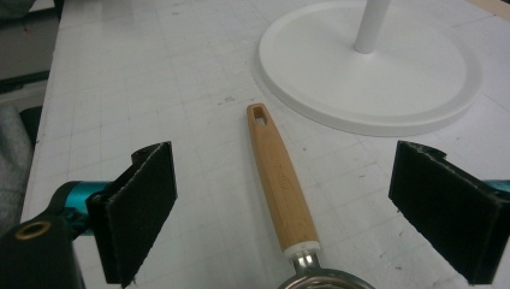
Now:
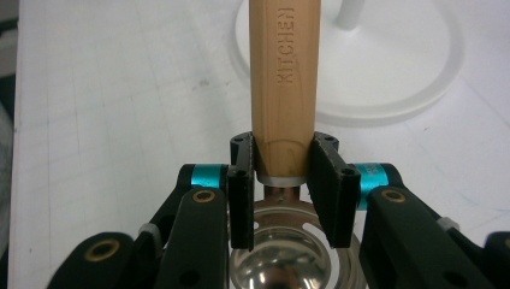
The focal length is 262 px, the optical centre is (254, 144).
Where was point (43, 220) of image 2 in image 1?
hidden
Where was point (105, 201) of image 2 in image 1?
hidden
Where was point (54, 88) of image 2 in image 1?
[81, 104]
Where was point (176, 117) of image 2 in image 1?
[202, 129]
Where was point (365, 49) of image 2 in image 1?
[384, 69]
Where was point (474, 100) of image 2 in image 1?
[501, 113]
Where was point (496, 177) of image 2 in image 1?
out of view
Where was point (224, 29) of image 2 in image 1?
[247, 56]
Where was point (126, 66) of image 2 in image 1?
[153, 85]
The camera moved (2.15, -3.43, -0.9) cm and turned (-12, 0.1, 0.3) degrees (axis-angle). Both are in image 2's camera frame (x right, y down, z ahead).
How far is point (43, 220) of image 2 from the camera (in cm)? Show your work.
In image 1: hidden, so can't triangulate
Estimated depth ≈ 18.4 cm
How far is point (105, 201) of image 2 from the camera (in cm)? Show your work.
In image 1: hidden, so can't triangulate
Estimated depth ≈ 18.8 cm
